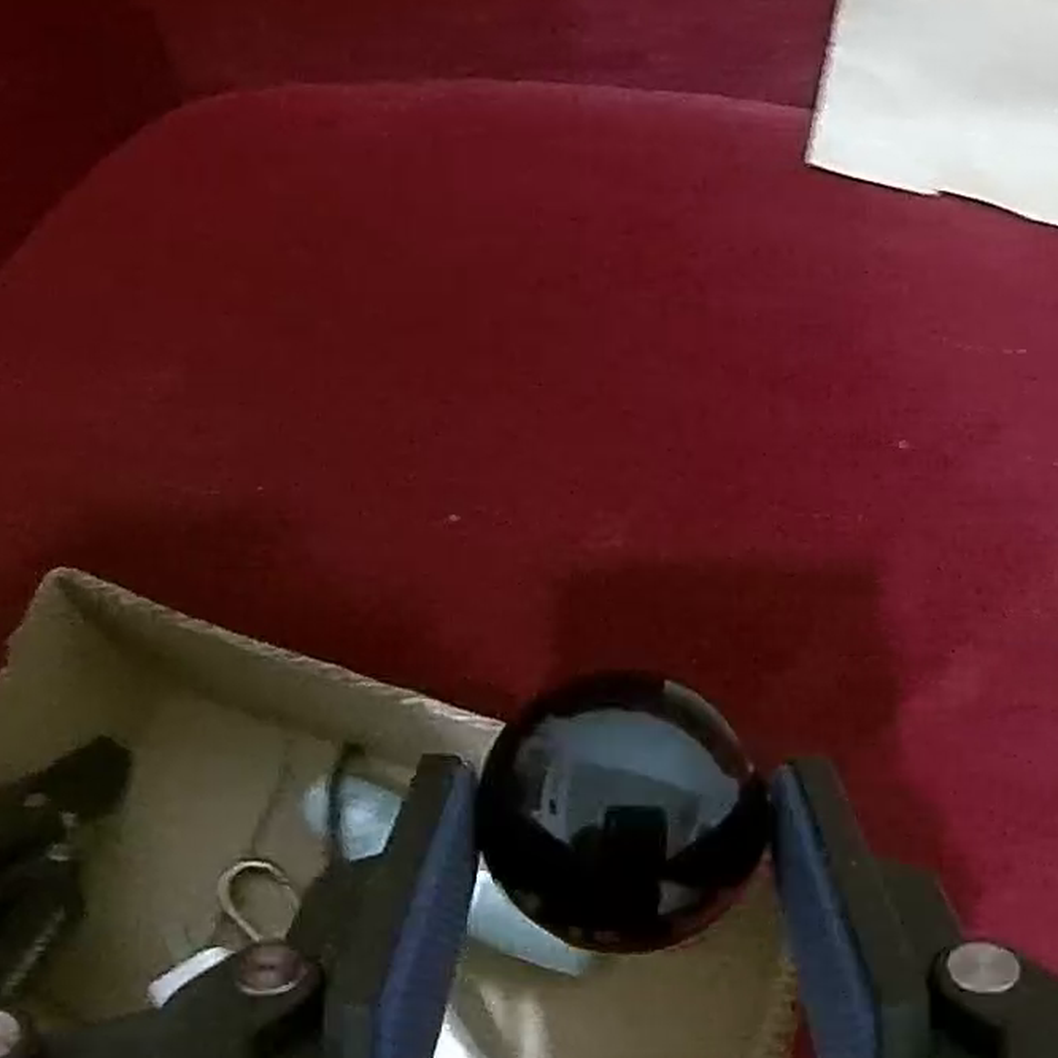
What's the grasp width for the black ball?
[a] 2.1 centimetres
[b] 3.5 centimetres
b
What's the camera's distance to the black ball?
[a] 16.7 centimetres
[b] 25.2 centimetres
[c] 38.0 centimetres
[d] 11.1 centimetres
d
